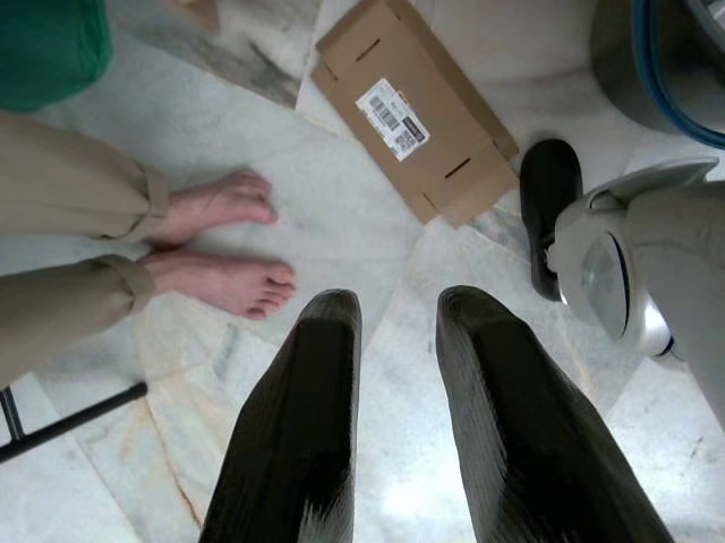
- sensor-to-spot at pixel (414, 151) distance: 58.5 cm
- farther one between the cardboard box at (414, 108) and the spot at pixel (56, 312): The cardboard box at (414, 108)
- depth of the spot at pixel (310, 31): 60.1 cm
- camera-nearest of the spot at pixel (470, 110) and the spot at pixel (472, 348): The spot at pixel (472, 348)
- depth of the spot at pixel (104, 293): 53.8 cm
- the spot at pixel (665, 441) depth estimate: 60.2 cm
